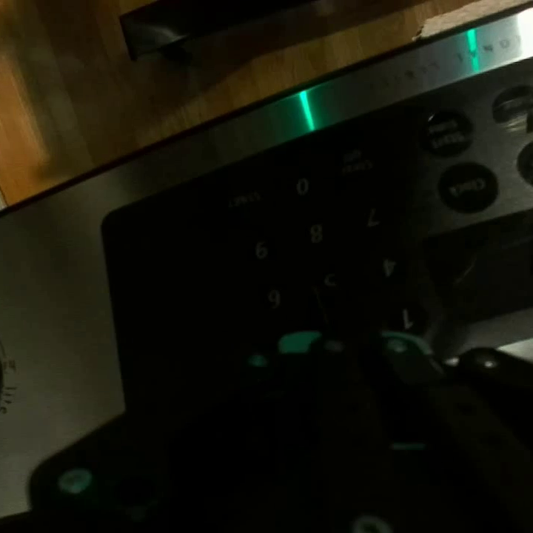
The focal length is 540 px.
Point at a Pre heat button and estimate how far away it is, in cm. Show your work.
Location: (466, 182)
Edges: (439, 188), (497, 188)
Apparent span = 497 - 439 = 58 px
Physical span: about 1.8 cm
Depth = focal length * physical span / apparent span = 540 * 1.8 / 58 = 16.8 cm
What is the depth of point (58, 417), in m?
0.19
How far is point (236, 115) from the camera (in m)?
0.21
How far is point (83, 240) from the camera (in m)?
0.21
